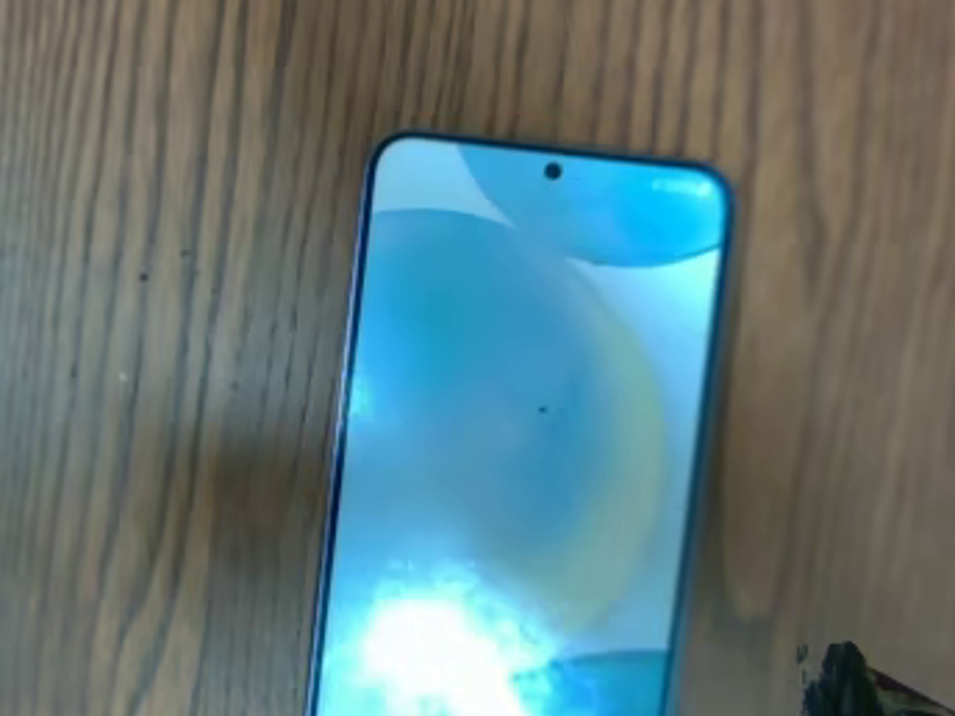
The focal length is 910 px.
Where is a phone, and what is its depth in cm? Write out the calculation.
Location: (526, 406)
Edge pixels: (331, 499), (689, 542)
Span in pixels = sqrt((689 - 331)^2 + (542 - 499)^2) = 361 px
Actual span ≈ 7.5 cm
Distance = focal length * actual span / span in pixels = 910 * 7.5 / 361 = 18.9 cm
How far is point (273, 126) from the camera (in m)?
0.190
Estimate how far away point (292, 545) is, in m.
0.194
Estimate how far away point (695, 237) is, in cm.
18.4
